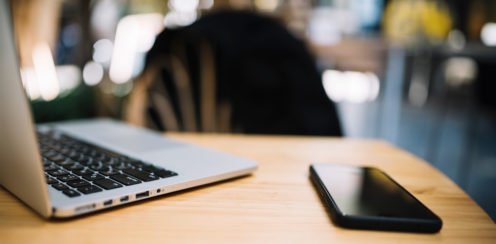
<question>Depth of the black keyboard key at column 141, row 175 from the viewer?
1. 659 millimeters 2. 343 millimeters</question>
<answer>2</answer>
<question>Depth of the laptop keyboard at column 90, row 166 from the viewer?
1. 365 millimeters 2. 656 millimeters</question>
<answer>1</answer>
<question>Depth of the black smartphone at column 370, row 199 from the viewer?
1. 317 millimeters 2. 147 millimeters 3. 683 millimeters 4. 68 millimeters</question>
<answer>1</answer>
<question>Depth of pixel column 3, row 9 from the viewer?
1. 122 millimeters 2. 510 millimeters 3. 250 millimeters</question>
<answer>3</answer>
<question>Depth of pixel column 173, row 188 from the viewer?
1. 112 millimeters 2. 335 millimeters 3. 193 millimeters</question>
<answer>2</answer>
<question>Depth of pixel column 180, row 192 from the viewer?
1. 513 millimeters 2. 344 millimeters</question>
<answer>2</answer>
